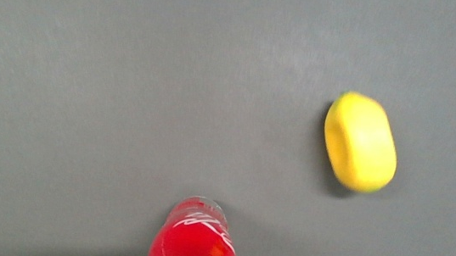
A sideways reach starts at the yellow lemon at pixel (361, 147) and ends at the bottle at pixel (193, 245). Which image direction is that, right or left? left
Measured horizontally, which is nearer the left border of the photo: the yellow lemon at pixel (361, 147) or the bottle at pixel (193, 245)? the bottle
If the picture were mirrored top-to-bottom, would the bottle at pixel (193, 245) then sit nearer the bottom edge than the yellow lemon at pixel (361, 147)? no
When painting this scene from back to front, would the bottle at pixel (193, 245) be painted before the yellow lemon at pixel (361, 147)? no
If the camera's view of one object were obstructed by the other after lining them up, which would be getting obstructed, the yellow lemon at pixel (361, 147) or the bottle at pixel (193, 245)? the yellow lemon
